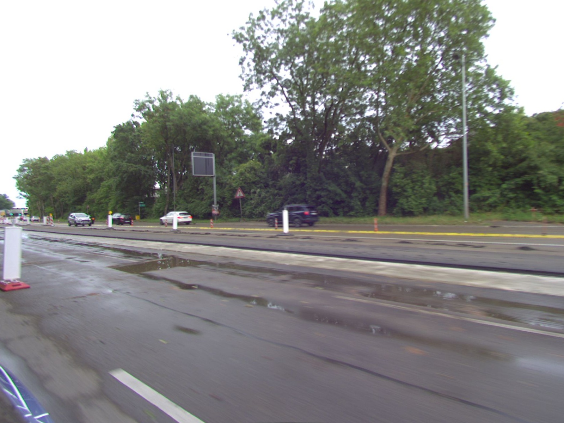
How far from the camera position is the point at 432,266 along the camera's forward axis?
8.42 m

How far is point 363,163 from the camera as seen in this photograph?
3039 centimetres

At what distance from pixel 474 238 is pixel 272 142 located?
2176cm

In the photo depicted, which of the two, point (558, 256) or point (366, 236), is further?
point (366, 236)

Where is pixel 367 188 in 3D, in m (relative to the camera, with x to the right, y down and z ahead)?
(7.00, -1.85, 28.56)

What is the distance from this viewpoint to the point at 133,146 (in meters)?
54.5

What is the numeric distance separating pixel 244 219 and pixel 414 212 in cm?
1892

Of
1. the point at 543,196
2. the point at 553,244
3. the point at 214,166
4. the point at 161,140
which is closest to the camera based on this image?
the point at 553,244

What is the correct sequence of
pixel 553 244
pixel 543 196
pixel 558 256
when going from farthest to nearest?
pixel 543 196
pixel 553 244
pixel 558 256

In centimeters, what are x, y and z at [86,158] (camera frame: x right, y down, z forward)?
(-4087, -1089, 7480)

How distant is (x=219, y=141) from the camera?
43933 mm

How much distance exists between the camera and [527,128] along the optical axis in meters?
24.1

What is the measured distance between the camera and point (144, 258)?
39.5 feet

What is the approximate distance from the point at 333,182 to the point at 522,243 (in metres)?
20.1

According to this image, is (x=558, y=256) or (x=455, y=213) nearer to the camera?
(x=558, y=256)

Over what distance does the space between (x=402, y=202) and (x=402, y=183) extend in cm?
131

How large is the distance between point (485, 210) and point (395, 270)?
1715 cm

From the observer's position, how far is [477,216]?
21677 mm

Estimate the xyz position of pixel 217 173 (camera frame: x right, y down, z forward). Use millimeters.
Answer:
(-7779, -4514, 42931)

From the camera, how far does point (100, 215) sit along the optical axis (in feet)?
220

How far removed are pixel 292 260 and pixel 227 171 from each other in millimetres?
31177

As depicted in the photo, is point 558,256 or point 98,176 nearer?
point 558,256

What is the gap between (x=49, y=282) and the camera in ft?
26.9
